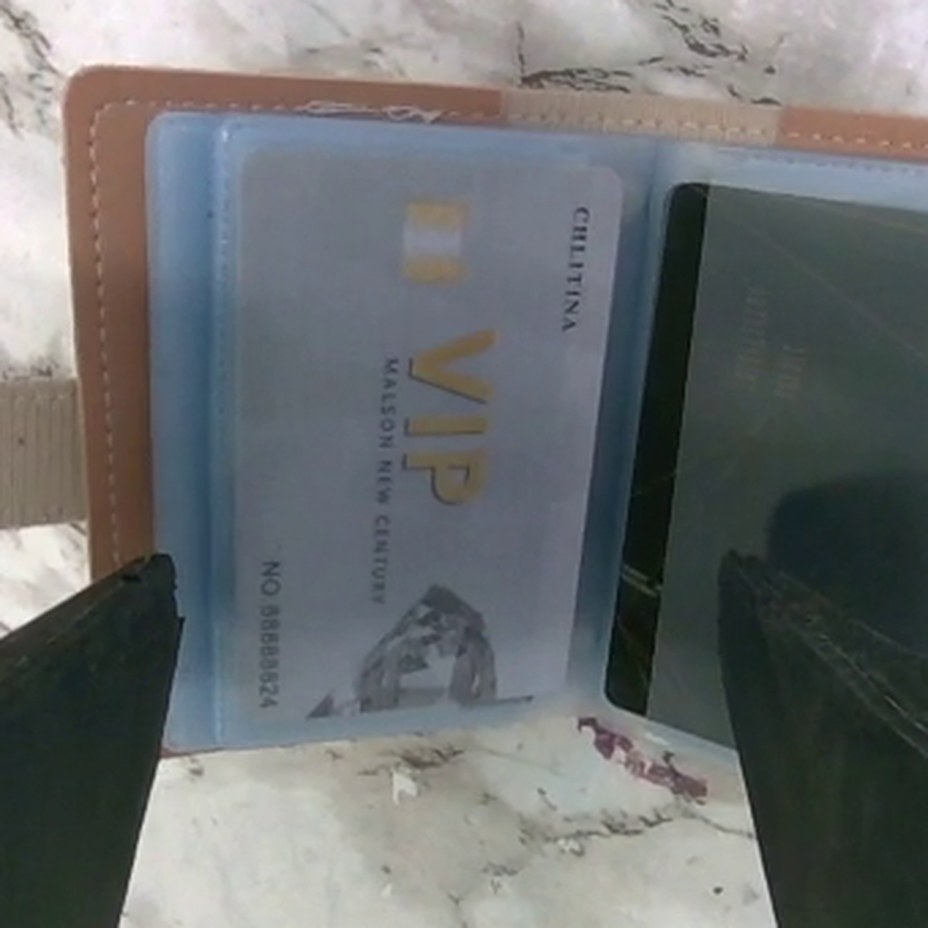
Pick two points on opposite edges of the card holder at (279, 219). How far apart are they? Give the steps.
True size ≈ 9.1 cm
Edges: (644, 135), (644, 716)
Size in the image = 716 − 135 = 581 px
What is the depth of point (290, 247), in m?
0.137
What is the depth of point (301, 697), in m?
0.162
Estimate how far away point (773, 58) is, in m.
0.151
